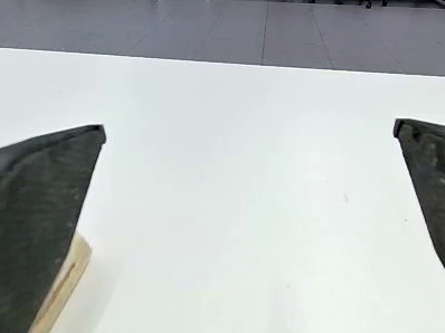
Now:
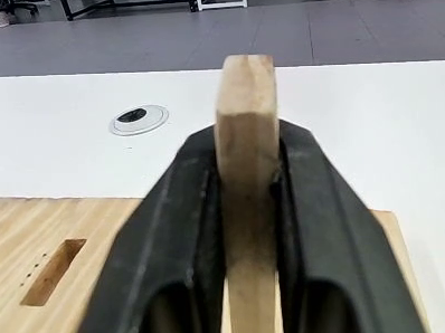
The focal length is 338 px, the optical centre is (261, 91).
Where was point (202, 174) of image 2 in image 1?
on the gripper
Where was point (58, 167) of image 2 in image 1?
out of view
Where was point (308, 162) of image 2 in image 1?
on the gripper
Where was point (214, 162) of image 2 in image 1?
on the gripper
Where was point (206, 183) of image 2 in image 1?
on the gripper
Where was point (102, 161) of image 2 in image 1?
out of view
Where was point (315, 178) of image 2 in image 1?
on the gripper
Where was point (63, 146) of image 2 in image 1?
out of view
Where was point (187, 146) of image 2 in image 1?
on the gripper
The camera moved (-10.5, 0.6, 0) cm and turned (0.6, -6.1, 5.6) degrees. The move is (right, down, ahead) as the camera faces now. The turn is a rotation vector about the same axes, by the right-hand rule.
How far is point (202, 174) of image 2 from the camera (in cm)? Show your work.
Same point in image 1: it moves with the camera, so can't triangulate
Depth ≈ 6.7 cm
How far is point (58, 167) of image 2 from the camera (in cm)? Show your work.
Same point in image 1: out of view, so can't triangulate
Depth ≈ 29.7 cm
